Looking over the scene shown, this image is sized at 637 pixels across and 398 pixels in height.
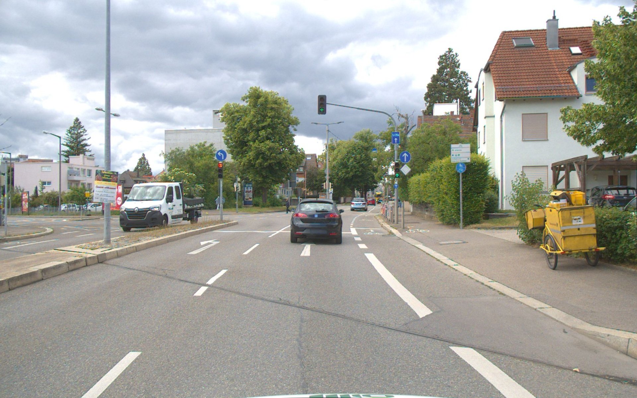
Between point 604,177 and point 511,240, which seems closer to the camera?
point 511,240

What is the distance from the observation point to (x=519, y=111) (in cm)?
2912

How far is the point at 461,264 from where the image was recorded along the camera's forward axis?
40.7ft

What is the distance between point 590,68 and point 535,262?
4056mm

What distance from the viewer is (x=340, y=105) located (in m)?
28.8

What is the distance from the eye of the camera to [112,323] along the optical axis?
6.47 m

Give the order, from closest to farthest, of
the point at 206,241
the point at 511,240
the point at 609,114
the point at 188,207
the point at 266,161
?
the point at 609,114
the point at 511,240
the point at 206,241
the point at 188,207
the point at 266,161

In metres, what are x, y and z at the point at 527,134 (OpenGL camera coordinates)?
(11.06, 3.18, -29.11)

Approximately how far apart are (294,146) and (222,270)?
59397 millimetres

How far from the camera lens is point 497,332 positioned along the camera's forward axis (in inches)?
247

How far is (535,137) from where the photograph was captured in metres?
29.0

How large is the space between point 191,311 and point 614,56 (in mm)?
7758

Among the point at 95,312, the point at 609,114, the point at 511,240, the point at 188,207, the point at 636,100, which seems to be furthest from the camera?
the point at 188,207

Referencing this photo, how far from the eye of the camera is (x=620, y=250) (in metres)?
10.6

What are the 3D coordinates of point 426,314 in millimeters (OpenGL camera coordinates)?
(1381, -1529, -7201)

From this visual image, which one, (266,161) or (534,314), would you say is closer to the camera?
(534,314)

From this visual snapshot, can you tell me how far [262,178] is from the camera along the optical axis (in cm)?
6581

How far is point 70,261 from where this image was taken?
10752mm

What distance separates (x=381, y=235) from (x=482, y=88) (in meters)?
16.9

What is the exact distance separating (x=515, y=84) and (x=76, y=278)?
85.6 ft

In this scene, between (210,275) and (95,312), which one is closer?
(95,312)

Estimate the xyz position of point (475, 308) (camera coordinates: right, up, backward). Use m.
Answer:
(2.20, -1.55, -7.74)

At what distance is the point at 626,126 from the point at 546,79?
21.7 metres
